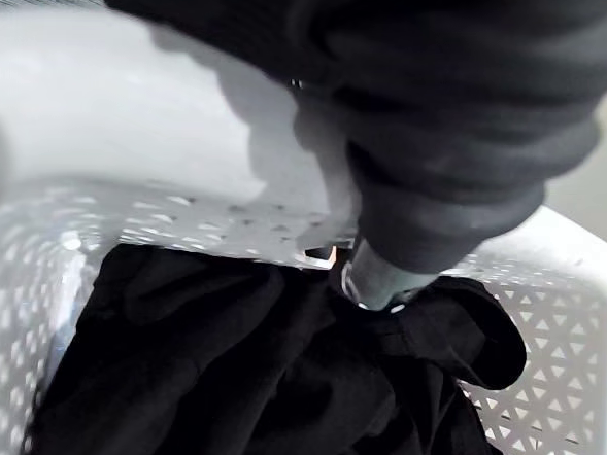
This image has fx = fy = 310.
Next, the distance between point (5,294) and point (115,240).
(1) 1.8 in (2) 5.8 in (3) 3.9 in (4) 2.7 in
1

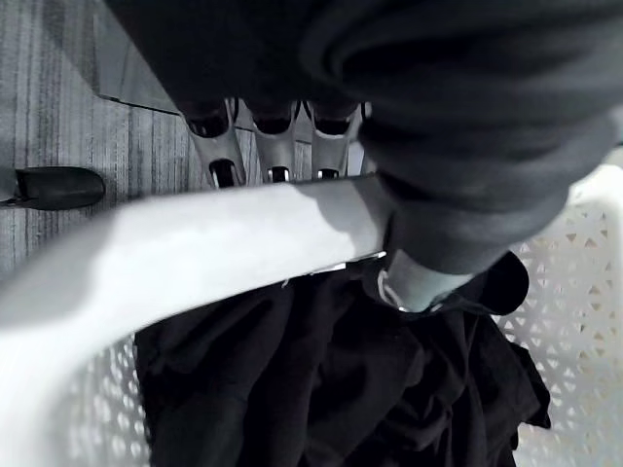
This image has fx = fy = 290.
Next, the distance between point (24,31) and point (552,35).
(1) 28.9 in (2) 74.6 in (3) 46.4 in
1

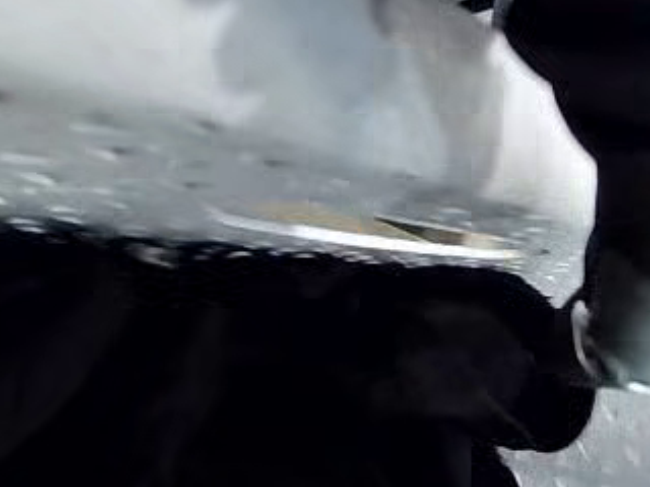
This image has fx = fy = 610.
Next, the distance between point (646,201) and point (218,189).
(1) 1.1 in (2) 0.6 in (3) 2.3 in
3

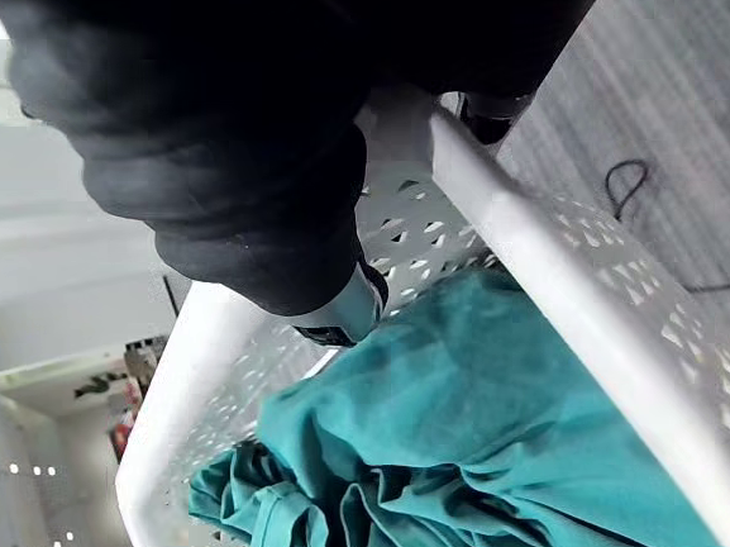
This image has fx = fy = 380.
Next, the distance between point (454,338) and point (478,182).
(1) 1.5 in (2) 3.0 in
2

